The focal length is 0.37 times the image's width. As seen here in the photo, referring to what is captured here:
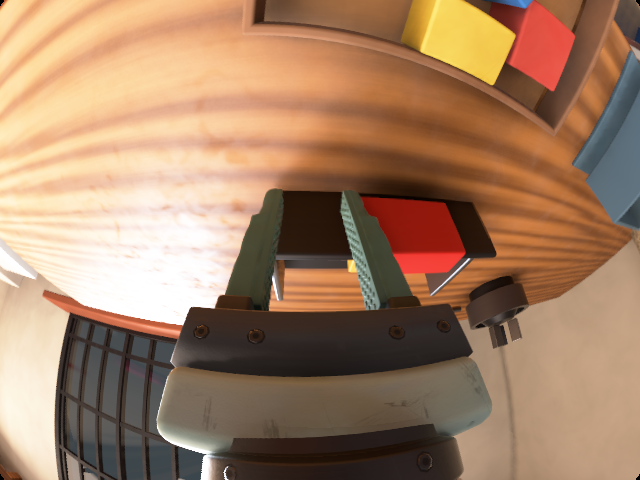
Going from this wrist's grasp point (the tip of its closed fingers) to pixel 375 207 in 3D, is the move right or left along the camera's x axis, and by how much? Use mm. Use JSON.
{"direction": "right", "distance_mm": 45}

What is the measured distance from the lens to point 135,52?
0.092 metres

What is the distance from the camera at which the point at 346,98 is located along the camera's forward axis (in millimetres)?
145

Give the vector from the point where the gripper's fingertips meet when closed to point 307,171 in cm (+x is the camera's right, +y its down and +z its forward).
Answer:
(-0.5, -3.0, 3.3)

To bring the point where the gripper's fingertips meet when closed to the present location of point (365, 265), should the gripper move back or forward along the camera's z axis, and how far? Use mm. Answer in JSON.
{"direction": "back", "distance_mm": 65}

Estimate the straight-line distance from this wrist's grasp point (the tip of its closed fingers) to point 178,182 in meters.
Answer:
0.137

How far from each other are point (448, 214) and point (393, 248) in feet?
0.211

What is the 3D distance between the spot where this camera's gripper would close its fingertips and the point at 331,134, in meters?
0.054

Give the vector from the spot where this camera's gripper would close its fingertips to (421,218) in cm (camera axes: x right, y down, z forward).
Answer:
(7.9, 1.2, -0.2)

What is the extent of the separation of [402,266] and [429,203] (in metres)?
0.058

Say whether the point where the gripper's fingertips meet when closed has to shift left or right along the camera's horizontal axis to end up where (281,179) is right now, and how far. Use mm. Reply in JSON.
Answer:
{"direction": "left", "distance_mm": 29}

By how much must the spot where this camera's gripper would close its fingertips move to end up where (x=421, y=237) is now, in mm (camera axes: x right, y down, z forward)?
(75, 26, -13)

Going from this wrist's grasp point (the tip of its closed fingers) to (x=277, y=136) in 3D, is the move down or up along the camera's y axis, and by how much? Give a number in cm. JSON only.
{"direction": "up", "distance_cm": 5.1}

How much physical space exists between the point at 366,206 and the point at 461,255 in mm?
78

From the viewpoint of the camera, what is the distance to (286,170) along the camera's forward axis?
0.645ft

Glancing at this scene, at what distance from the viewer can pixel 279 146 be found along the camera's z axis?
176 mm

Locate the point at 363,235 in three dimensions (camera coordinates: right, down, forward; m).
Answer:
(0.021, -0.002, 0.116)

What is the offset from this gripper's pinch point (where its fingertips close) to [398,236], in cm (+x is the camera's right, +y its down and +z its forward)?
(5.7, 2.6, -1.4)

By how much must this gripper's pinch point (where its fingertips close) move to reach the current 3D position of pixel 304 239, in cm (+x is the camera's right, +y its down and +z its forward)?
(-0.7, 2.8, 1.6)

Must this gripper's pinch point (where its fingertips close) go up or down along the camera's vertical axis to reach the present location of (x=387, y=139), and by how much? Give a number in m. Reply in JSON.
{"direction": "up", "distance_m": 0.051}
